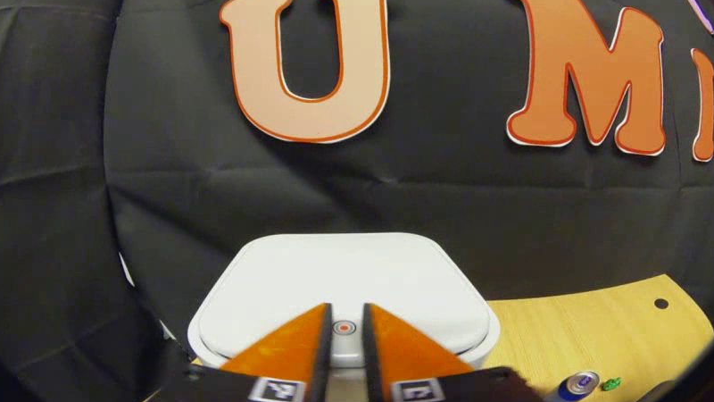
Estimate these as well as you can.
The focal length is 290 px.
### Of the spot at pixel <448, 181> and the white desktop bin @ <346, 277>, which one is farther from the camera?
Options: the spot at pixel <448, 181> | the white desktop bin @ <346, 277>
the spot at pixel <448, 181>

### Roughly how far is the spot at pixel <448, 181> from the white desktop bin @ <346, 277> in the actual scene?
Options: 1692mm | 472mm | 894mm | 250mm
250mm

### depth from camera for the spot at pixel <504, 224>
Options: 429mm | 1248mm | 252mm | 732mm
429mm

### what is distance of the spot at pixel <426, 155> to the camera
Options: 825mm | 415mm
415mm

